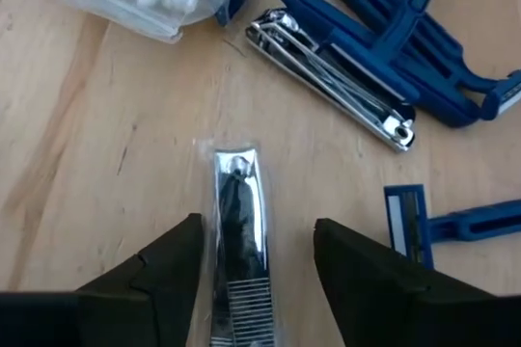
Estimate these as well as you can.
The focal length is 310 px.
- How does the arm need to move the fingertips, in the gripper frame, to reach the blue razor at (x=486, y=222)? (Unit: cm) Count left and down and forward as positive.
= (-7, -1, -1)
